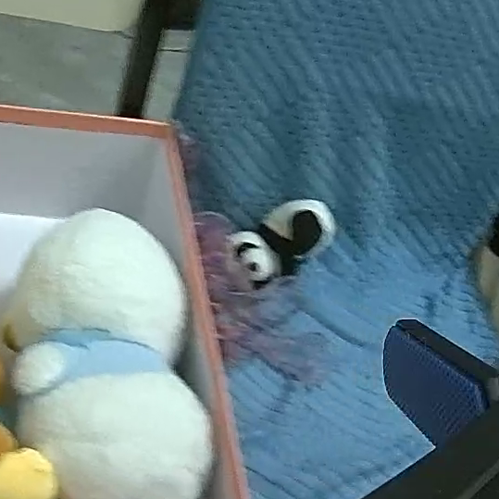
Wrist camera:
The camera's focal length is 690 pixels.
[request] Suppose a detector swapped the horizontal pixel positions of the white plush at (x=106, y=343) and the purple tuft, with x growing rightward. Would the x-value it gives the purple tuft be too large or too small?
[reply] too small
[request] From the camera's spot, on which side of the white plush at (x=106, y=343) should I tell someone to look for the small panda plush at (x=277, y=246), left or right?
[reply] right
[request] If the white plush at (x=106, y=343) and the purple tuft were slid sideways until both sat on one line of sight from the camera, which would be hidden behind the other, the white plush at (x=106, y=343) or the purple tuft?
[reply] the purple tuft
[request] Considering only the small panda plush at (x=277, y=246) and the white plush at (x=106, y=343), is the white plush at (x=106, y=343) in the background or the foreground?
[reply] the foreground
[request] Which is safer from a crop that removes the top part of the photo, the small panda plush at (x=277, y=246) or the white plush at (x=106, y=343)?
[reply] the white plush
